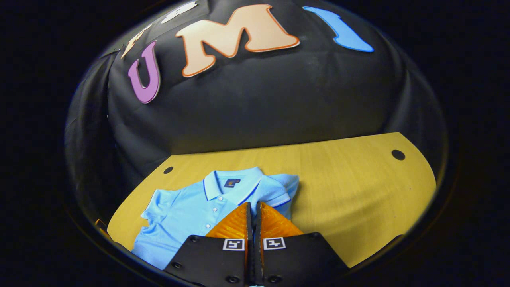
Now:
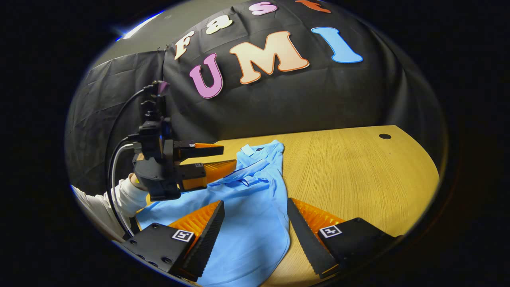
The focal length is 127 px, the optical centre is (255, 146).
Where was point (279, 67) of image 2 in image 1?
[248, 46]
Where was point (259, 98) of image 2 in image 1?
[214, 97]
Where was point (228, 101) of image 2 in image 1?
[169, 104]
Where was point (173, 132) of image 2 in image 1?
[119, 148]
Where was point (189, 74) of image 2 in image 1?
[128, 73]
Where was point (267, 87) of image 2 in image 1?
[225, 77]
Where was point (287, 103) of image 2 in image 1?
[260, 103]
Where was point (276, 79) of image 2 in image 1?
[241, 64]
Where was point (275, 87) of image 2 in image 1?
[239, 77]
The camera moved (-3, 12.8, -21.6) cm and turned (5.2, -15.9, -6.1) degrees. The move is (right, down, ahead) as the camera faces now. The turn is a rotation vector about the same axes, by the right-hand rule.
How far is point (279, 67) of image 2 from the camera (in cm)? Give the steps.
Match in image 1: (248, 46)
Lens distortion: too large to triangulate
Depth: about 48.0 cm
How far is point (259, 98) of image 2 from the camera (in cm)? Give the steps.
Match in image 1: (214, 97)
Lens distortion: too large to triangulate
Depth: about 59.7 cm
